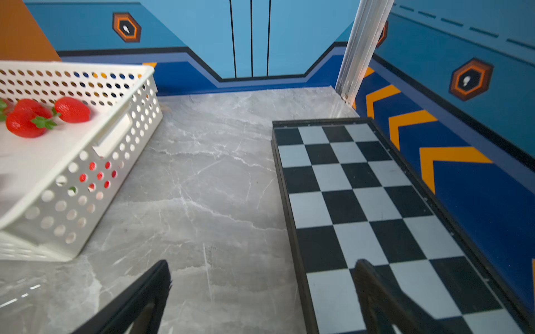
<question>Per the end effector's camera, does it need to go up or down to point at the strawberry at [73, 112]?</question>
<answer>up</answer>
<question>how much further does the gripper need to advance to be level with the white basket at [51, 213]
Report lengths in inches. Leave out the unit.</question>
<answer>2.4</answer>
<question>After going 14 inches forward, am I still short of the strawberry at [73, 112]? Answer yes or no.</question>
<answer>No</answer>
<question>In which lateral direction, left or right, does the white basket at [51, 213] sit relative to the gripper?</question>
<answer>left</answer>
<question>teleop check: sideways distance from claw to the strawberry at [73, 112]? Report lengths in inches.</question>
<answer>12.5 to the left</answer>
